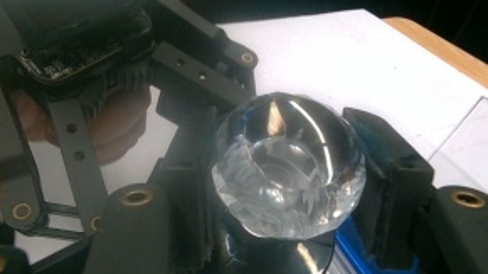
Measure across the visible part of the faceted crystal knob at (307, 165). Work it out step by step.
True size: about 3.3 cm
Endpoints: (214, 165), (364, 165)
Size in the image = 364 - 214 = 150 px
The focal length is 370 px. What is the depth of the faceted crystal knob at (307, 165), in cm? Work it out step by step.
Depth = focal length * true size / size in the image = 370 * 3.3 / 150 = 8.1 cm
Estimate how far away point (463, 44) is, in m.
1.390
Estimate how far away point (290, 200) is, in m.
0.073
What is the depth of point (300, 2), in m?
1.270
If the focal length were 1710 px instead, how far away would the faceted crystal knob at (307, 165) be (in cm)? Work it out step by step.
Depth = focal length * true size / size in the image = 1710 * 3.3 / 150 = 37.6 cm
